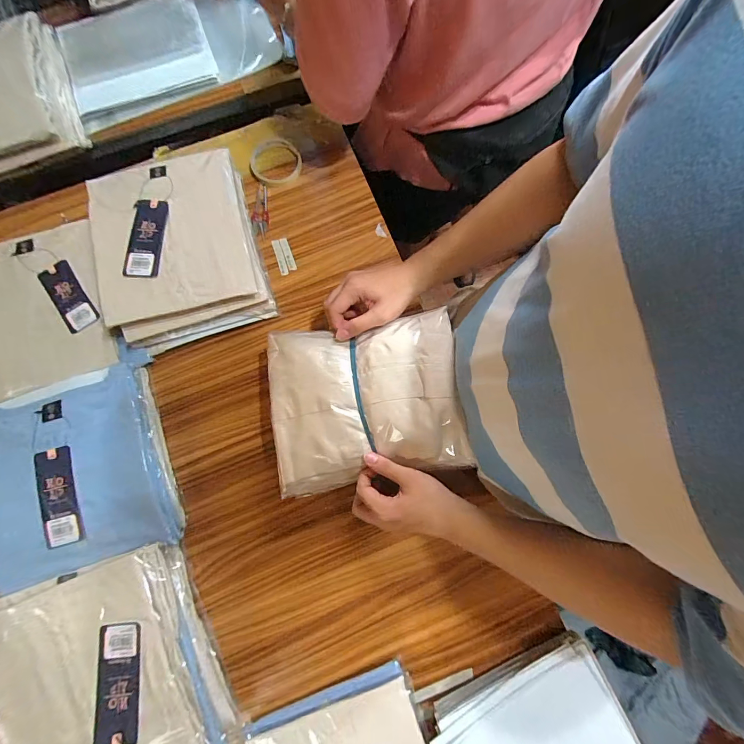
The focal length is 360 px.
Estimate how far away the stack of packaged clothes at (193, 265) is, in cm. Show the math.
Edges: (147, 162), (197, 340)
Physical size ≈ 28.3 cm
Size in the image = sqrt((197 - 147)^2 + (340 - 162)^2) = 185 px
Depth = focal length * physical size / size in the image = 360 * 28.3 / 185 = 55.1 cm
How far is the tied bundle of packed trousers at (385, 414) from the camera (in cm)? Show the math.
Edges: (271, 418), (455, 387)
Physical size ≈ 24.3 cm
Size in the image = sqrt((455 - 271)^2 + (418 - 387)^2) = 187 px
Depth = focal length * physical size / size in the image = 360 * 24.3 / 187 = 46.8 cm
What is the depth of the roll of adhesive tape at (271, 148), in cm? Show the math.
Edges: (249, 162), (303, 162)
Physical size ≈ 9.2 cm
Size in the image = 303 - 249 = 54 px
Depth = focal length * physical size / size in the image = 360 * 9.2 / 54 = 61.3 cm
